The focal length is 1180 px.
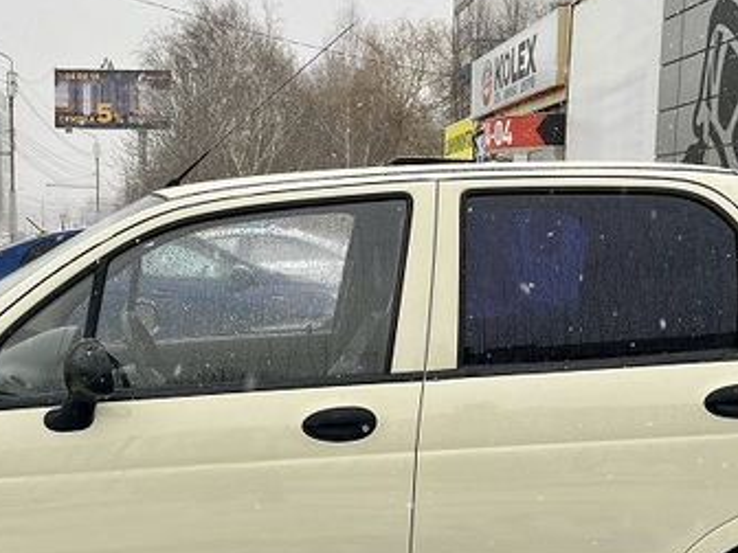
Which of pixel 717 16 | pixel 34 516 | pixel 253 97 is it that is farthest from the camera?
pixel 253 97

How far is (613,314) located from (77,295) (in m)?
1.62

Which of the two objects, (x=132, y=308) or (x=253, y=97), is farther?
(x=253, y=97)

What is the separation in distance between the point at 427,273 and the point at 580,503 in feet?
2.68

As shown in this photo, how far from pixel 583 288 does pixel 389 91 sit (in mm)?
47525

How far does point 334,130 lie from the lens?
156 feet

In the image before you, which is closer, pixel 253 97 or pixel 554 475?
pixel 554 475

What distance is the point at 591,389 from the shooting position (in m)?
3.51

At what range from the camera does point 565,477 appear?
3460mm

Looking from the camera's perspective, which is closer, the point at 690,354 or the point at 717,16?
the point at 690,354

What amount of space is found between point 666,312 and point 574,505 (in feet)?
2.16

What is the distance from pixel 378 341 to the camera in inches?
138

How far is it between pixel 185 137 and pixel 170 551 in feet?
149

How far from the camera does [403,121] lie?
49.0m

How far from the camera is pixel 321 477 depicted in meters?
3.35

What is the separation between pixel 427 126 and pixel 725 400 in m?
49.1

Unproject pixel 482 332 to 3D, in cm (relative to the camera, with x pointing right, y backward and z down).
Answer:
(33, -355, 17)

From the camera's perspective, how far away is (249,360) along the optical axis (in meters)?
3.47

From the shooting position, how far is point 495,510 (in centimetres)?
343

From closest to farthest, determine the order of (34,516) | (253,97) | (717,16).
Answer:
(34,516)
(717,16)
(253,97)

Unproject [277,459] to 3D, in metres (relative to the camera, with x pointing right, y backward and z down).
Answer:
(-0.26, -3.34, 0.53)

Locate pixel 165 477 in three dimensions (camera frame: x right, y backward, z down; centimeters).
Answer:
(-58, -330, 57)

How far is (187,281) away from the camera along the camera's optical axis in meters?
3.62
